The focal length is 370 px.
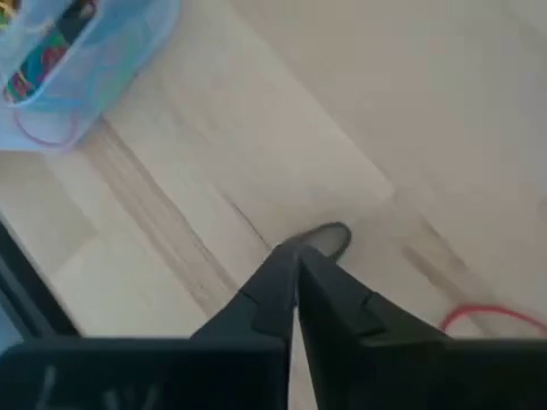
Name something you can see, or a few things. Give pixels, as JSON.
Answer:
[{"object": "bin", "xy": [48, 57]}]

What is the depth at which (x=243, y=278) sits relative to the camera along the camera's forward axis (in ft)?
0.634

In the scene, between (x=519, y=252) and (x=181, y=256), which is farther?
(x=181, y=256)

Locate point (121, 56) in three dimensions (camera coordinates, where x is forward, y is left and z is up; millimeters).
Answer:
(188, 79, 77)

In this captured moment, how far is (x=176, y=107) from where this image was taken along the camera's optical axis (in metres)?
0.200

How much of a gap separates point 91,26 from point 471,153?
17.9cm

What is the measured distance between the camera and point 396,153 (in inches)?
7.14

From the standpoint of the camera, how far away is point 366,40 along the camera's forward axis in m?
0.184

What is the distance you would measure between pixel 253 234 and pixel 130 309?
8.2 cm

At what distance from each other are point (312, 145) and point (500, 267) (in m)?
0.105

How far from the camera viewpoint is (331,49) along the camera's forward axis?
187 millimetres

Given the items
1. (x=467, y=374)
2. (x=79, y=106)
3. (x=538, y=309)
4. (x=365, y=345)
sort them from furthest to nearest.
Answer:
(x=79, y=106) > (x=538, y=309) > (x=365, y=345) > (x=467, y=374)

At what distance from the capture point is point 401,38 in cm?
18.1

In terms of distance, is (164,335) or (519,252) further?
(164,335)

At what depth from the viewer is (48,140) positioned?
0.196 metres

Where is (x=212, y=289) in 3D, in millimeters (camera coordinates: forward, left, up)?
(196, 32, -45)

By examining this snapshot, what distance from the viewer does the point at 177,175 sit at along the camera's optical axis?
19.9 centimetres

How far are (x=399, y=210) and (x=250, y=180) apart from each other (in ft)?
0.248
